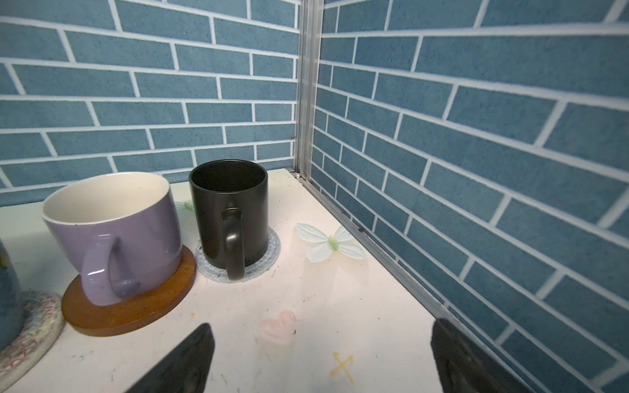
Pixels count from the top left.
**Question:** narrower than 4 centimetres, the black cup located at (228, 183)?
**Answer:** No

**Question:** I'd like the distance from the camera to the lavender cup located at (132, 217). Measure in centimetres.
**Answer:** About 18.0 centimetres

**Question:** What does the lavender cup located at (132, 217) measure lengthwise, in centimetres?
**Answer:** About 11.6 centimetres

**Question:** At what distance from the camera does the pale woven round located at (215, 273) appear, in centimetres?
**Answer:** About 25.7 centimetres

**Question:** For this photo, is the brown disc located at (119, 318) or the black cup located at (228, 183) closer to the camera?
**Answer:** The brown disc

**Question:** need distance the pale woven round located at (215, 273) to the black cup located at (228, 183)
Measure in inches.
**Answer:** About 4.1 inches

